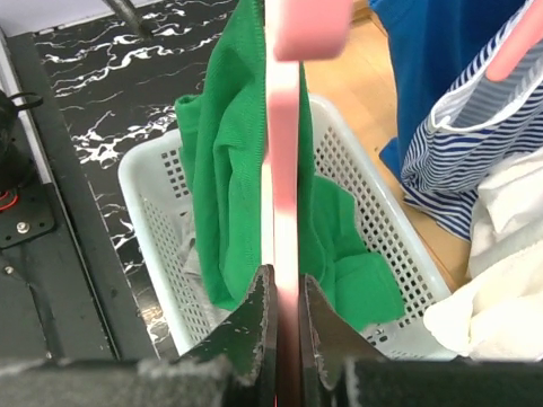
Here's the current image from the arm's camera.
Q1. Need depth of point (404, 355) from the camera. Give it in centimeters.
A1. roughly 45.4 centimeters

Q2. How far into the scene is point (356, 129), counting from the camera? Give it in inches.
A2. roughly 25.5 inches

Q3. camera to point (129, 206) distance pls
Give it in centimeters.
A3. roughly 46.8 centimeters

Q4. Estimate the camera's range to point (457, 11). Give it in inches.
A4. roughly 15.6 inches

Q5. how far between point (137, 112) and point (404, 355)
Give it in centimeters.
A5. roughly 48.9 centimeters

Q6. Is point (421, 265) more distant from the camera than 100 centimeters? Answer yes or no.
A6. no

